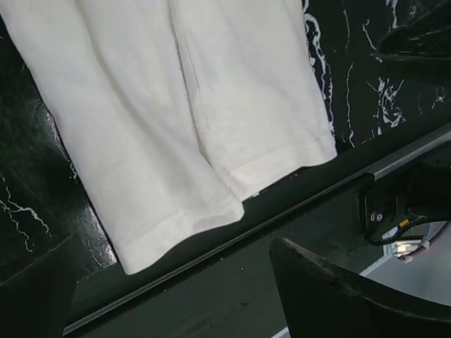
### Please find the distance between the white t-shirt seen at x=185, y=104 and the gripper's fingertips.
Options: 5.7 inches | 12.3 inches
5.7 inches

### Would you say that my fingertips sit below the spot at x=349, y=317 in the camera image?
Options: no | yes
no

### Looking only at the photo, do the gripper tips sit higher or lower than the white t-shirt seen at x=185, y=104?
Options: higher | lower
lower

